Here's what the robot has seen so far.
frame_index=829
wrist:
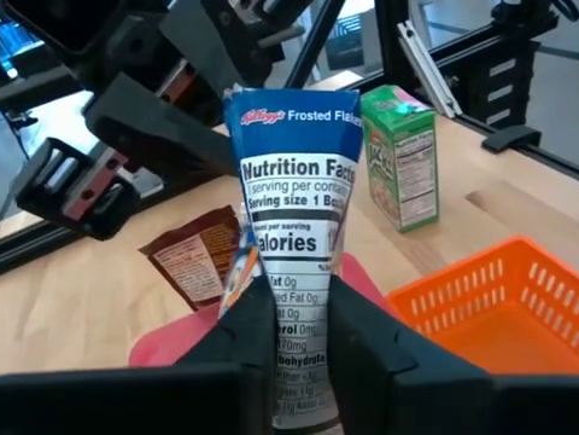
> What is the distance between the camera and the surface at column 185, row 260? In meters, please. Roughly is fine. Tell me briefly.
It's 0.32 metres away.
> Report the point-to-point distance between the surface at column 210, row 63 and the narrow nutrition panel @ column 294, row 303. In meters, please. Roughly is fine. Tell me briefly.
The distance is about 0.12 metres.
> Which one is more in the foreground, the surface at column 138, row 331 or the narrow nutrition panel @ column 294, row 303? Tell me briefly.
Closer: the narrow nutrition panel @ column 294, row 303
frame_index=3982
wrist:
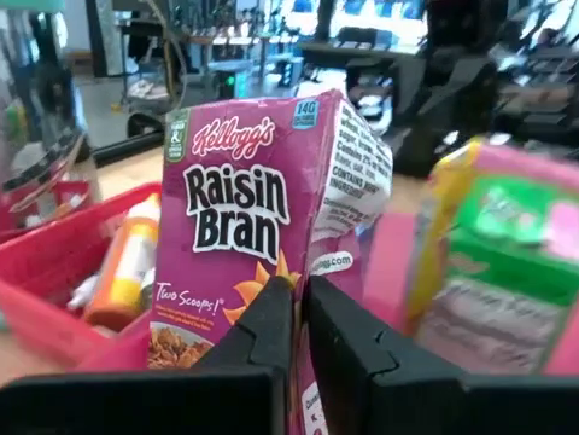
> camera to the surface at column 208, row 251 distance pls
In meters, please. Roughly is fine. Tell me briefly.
Looks like 0.12 metres.
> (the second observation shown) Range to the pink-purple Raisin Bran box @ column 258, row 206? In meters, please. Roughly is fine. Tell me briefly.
Close to 0.11 metres.
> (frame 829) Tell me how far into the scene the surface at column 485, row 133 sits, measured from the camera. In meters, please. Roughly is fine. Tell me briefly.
Around 0.49 metres.
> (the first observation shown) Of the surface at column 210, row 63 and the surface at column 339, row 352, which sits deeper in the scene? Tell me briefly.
I'd go with the surface at column 210, row 63.
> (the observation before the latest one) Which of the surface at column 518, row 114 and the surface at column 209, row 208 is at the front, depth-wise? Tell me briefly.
The surface at column 209, row 208.
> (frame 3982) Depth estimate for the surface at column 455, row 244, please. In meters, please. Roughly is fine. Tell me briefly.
0.13 metres or so.
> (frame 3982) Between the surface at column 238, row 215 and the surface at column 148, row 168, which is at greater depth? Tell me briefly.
Looks like the surface at column 148, row 168.
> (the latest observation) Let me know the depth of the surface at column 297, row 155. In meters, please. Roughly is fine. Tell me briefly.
0.11 metres or so.
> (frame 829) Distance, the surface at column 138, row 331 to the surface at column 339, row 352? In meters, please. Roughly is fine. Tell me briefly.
Straight line: 0.36 metres.
